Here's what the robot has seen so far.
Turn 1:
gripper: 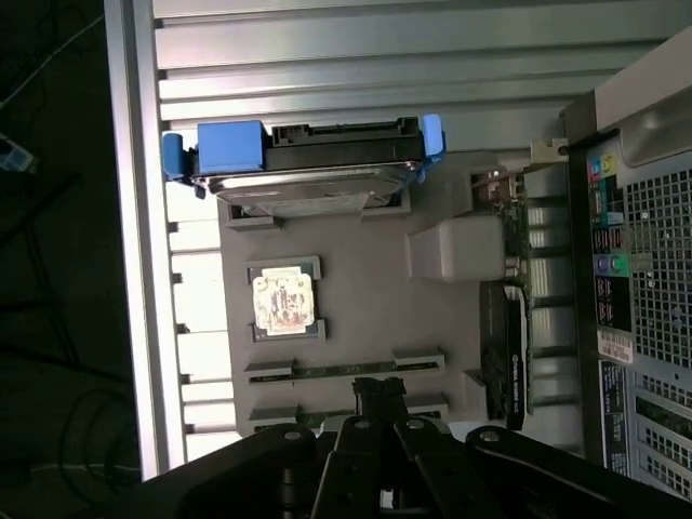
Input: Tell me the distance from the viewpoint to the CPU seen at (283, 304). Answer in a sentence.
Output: The distance between the lens and the CPU seen at (283, 304) is 30.5 cm.
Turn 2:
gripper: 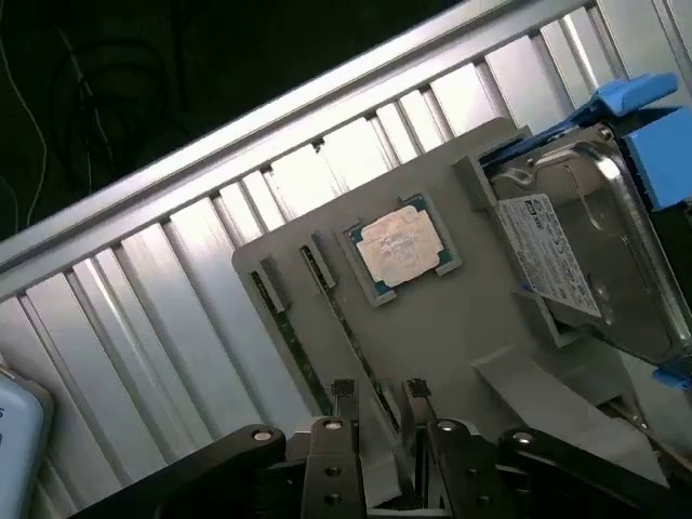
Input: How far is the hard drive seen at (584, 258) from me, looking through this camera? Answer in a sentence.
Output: The hard drive seen at (584, 258) is at a depth of 17.7 cm.
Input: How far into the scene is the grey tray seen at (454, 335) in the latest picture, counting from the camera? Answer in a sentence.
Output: The depth of the grey tray seen at (454, 335) in the latest picture is 28.3 cm.
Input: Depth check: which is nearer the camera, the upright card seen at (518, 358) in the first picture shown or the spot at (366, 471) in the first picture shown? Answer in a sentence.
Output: From the camera's viewpoint, the closer of the upright card seen at (518, 358) in the first picture shown and the spot at (366, 471) in the first picture shown is the spot at (366, 471) in the first picture shown.
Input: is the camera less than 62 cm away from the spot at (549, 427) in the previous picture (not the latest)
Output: Yep
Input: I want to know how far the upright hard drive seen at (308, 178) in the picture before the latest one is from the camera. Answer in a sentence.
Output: In camera coordinates, the upright hard drive seen at (308, 178) in the picture before the latest one has a depth of 17.9 cm.
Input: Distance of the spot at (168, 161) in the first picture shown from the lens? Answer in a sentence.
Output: The z-distance from the camera to the spot at (168, 161) in the first picture shown is 16.5 cm.
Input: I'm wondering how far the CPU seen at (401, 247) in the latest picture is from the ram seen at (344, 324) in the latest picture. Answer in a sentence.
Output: From the ram seen at (344, 324) in the latest picture to the CPU seen at (401, 247) in the latest picture it is 6.4 cm.
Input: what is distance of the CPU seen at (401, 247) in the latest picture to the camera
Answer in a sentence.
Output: The depth of the CPU seen at (401, 247) in the latest picture is 26.6 cm.
